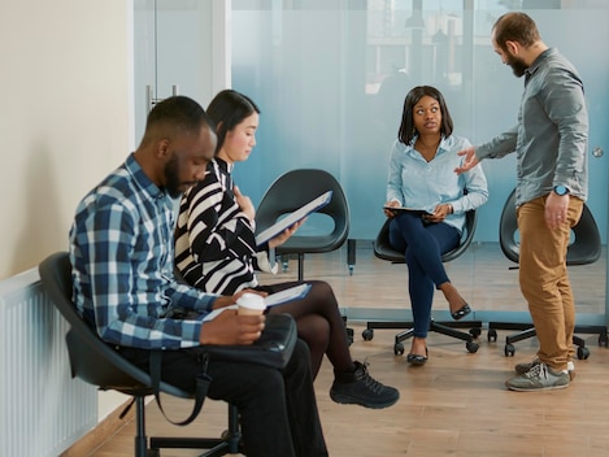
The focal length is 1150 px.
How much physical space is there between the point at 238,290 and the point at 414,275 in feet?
6.70

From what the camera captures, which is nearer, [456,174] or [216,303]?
[216,303]

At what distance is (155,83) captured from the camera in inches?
211

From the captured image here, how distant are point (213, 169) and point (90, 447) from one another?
3.56 feet

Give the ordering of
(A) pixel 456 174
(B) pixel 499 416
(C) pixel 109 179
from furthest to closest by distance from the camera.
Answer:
(A) pixel 456 174, (B) pixel 499 416, (C) pixel 109 179

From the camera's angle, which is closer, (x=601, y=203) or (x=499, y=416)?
(x=499, y=416)

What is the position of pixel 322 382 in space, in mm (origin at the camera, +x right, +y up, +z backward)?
(82, -691, -5149)

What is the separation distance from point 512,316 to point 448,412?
1846 mm

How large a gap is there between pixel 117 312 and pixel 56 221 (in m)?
0.87

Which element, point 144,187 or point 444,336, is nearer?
point 144,187

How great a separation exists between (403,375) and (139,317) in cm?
247

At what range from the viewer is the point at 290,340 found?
126 inches

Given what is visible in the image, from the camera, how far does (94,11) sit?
4030mm

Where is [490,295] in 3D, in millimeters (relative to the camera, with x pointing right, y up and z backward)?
(1039, -374, -6416)

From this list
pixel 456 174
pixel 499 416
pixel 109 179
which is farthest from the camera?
pixel 456 174

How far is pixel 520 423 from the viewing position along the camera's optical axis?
450 centimetres

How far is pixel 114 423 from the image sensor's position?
4280 millimetres

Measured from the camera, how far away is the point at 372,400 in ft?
12.9

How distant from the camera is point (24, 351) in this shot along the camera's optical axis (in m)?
3.23

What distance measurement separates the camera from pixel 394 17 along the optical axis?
640 cm

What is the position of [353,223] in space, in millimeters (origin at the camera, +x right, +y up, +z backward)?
(282, 26, -6559)

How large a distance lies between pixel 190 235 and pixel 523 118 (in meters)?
1.82

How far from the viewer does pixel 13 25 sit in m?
3.36
